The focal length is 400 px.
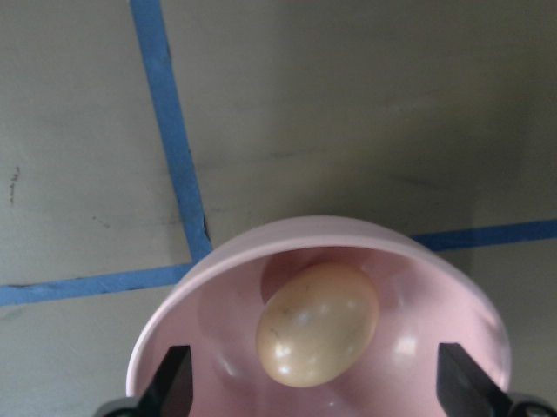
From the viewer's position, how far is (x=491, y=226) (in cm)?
18.0

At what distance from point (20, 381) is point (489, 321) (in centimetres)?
22.2

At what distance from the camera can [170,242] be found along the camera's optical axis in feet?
0.571

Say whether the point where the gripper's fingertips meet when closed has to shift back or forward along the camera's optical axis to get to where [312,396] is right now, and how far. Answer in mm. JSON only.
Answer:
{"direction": "forward", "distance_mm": 33}

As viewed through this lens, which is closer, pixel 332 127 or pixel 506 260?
pixel 332 127

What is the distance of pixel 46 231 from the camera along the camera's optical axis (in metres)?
0.171

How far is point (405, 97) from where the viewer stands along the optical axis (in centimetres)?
15.5

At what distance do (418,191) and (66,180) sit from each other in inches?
5.72

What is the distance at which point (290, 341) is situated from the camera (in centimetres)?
16.6

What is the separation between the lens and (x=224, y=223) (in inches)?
6.75

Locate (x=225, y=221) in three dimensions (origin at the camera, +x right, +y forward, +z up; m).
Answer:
(-0.024, 0.171, -0.006)

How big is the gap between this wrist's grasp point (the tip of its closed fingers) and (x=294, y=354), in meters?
0.010

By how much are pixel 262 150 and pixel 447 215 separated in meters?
0.086

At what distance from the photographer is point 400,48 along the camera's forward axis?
147 mm

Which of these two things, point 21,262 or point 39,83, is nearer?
point 39,83

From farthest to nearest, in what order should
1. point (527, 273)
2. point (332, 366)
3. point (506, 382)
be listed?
point (527, 273), point (332, 366), point (506, 382)

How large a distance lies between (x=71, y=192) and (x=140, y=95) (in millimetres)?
51

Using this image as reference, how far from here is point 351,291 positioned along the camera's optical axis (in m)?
0.169

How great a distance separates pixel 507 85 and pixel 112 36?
14.8cm

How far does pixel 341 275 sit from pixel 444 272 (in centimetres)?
5.2

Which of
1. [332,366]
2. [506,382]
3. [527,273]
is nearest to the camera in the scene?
[506,382]

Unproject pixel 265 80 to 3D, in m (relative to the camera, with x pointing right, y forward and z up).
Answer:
(-0.006, 0.150, 0.048)

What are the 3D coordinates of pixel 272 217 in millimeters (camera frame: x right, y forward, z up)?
(-4, 172, -4)

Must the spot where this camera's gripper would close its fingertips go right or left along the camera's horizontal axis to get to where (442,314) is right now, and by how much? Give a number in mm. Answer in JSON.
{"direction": "right", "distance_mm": 52}

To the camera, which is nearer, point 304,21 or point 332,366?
point 304,21

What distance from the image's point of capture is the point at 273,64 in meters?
0.148

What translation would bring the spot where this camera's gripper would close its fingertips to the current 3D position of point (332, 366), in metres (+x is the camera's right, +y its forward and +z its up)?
(0.010, 0.010, -0.009)
